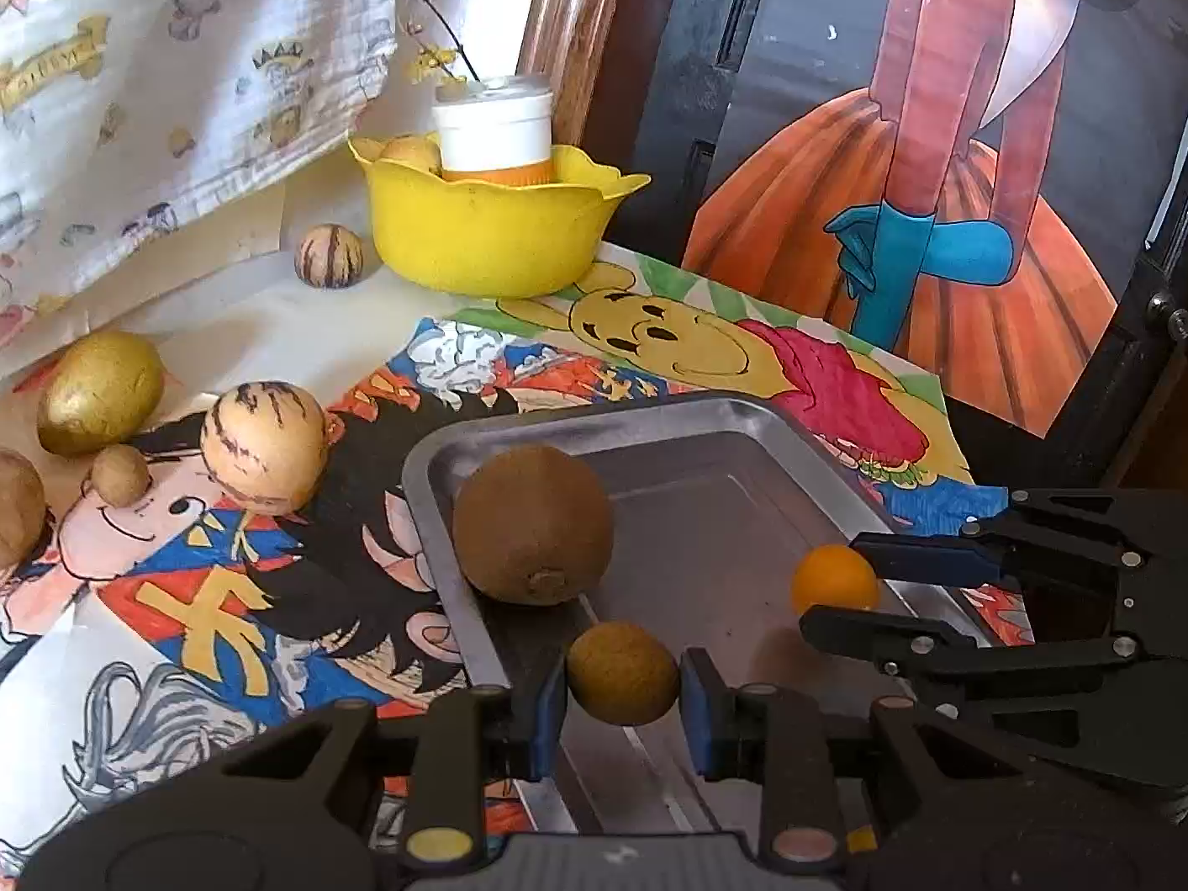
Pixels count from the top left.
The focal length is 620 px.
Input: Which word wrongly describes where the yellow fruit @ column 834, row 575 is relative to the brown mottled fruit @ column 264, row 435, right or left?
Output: left
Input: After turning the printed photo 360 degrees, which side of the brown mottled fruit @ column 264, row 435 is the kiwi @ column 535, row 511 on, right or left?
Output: right
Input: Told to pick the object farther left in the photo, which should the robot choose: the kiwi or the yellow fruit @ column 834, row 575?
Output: the kiwi
